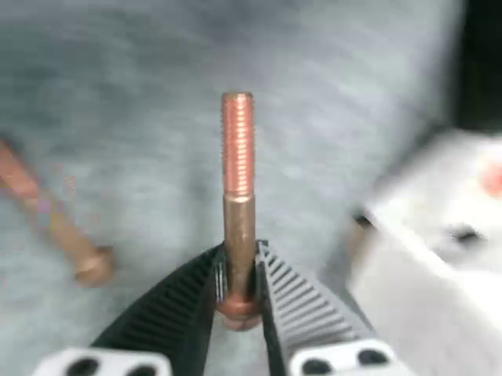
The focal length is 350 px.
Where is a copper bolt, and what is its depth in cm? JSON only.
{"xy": [239, 309], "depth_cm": 12.3}
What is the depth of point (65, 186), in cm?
14.8
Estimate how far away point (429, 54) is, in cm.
14.2
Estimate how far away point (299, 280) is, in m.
0.10
